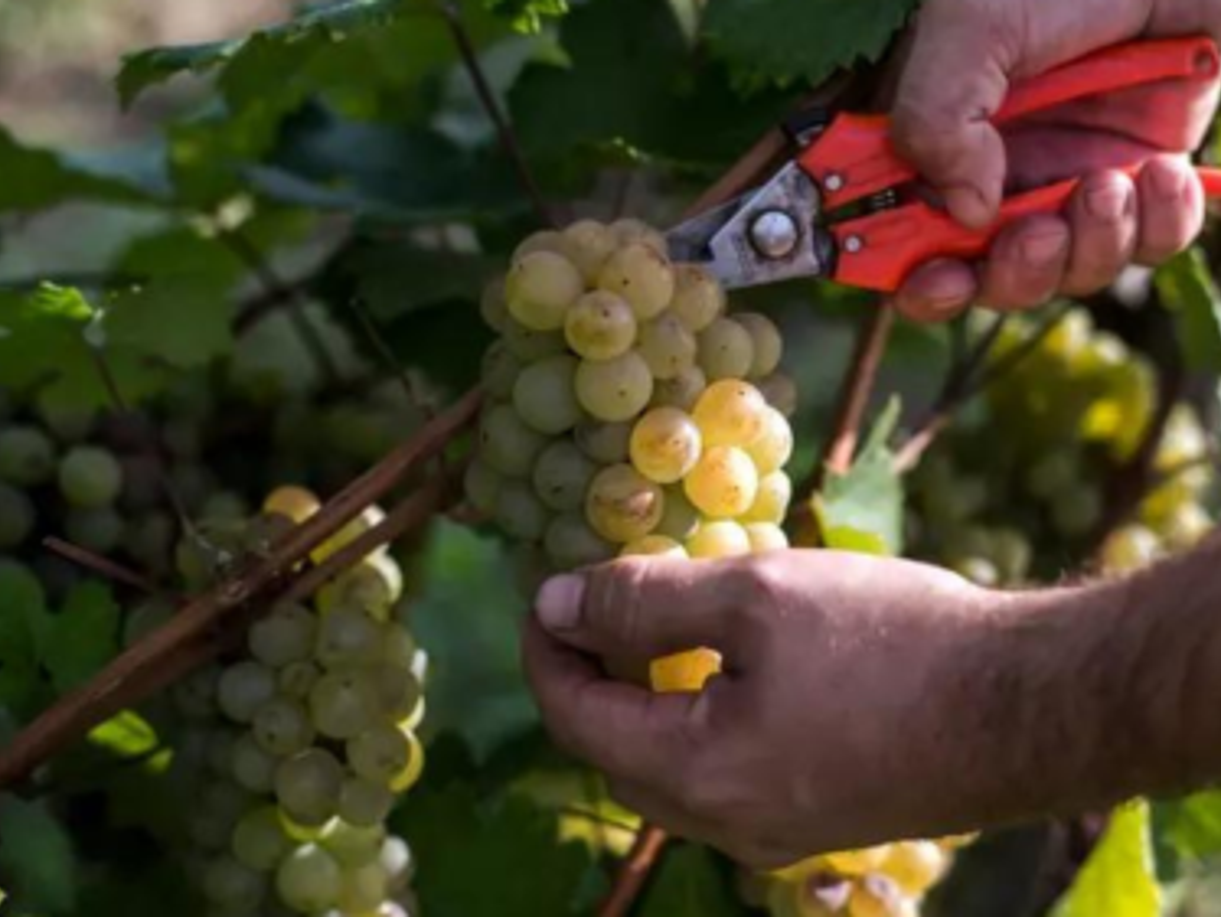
Planning a pinch grasp on the bunch of grapes at <628, 412>: how wide is it?
Answer: around 3.7 inches
What depth would a depth sensor at the camera report for the bunch of grapes at <628, 412>?
Answer: around 42.7 inches
Work out how far the pruning shears is from the camera's viewpoint.
Answer: around 45.5 inches
What size is the pruning shears along its longest edge?
Answer: around 6.7 inches
How wide does the pruning shears measure?
Answer: around 1.8 inches
